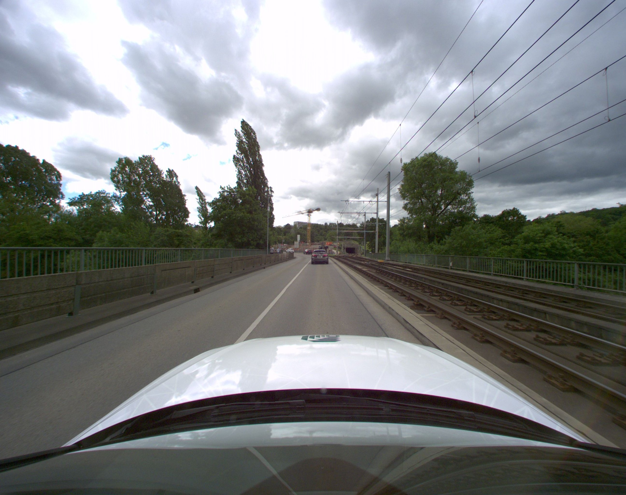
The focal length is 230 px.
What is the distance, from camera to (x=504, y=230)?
45.4 metres

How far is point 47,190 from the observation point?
189 ft

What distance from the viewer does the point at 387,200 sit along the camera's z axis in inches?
1243

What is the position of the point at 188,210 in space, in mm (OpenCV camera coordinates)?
(-27724, -7437, 50302)

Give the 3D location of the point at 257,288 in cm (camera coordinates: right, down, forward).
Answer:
(-226, 159, 887)

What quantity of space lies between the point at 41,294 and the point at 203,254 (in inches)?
433

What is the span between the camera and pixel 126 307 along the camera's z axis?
5.30m

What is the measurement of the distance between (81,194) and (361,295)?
85043 millimetres

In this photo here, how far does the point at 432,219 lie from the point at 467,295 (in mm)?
51294

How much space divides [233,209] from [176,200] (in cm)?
2763

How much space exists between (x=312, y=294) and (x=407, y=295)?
9.74 ft

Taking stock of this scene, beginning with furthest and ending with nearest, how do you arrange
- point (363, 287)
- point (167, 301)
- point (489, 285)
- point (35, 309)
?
point (489, 285)
point (363, 287)
point (167, 301)
point (35, 309)

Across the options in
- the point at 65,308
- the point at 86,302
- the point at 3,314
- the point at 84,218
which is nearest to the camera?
the point at 3,314

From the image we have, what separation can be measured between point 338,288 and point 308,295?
169 cm

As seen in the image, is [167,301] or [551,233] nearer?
[167,301]

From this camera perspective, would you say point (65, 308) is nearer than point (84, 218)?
Yes

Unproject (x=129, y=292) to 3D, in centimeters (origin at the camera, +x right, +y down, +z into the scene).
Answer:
(-462, 112, 575)

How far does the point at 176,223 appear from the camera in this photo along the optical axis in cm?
4865

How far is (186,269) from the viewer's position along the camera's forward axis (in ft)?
26.9

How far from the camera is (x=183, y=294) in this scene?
7.46 m

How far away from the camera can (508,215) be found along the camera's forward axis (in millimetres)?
48066

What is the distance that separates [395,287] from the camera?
868cm
